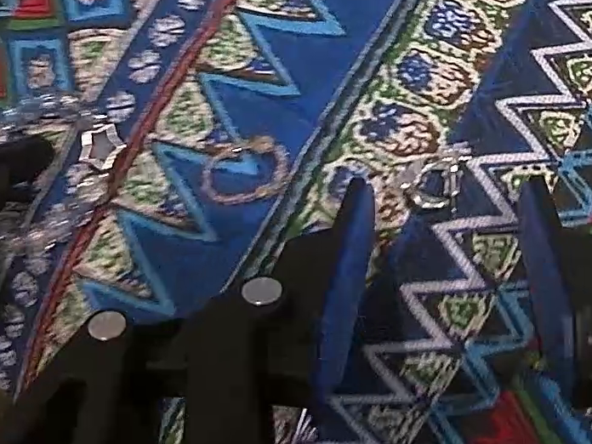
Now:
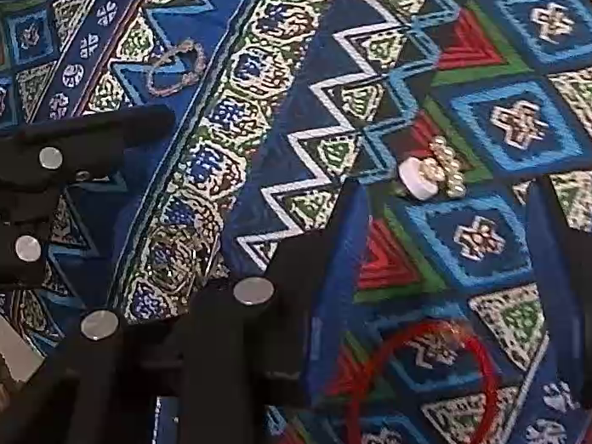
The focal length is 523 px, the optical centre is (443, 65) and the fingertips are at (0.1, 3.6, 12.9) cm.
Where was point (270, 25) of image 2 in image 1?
[379, 132]
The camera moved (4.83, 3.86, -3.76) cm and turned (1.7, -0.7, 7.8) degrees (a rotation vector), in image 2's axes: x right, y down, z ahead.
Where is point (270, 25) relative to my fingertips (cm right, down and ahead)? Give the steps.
In image 1: (379, 132)
Lens distortion: small
Without the rotation = (379, 132) rotated by (-1.7, 0.7, -7.8) degrees = (396, 155)
Disparity in y = 155 − 25 = 130 px
Pixels from centre = 155 − 65 = 90 px
Depth = (focal length × move down − pixels from centre × move ahead) ÷ disparity = (523 × 3.86 − 90 × (-3.76)) ÷ 130 = (2018.78 − (-338.4)) ÷ 130 = 2357.18 ÷ 130 = 18.1 cm
Right of the camera ≈ -6.3 cm
Down from the camera ≈ -1.5 cm
Offset = (right, down, depth) − fingertips = (-6.3, -1.5, 18.1) − (0.1, 3.6, 12.9) = (-6.4, -5.1, 5.2) cm
Between the fingers? no
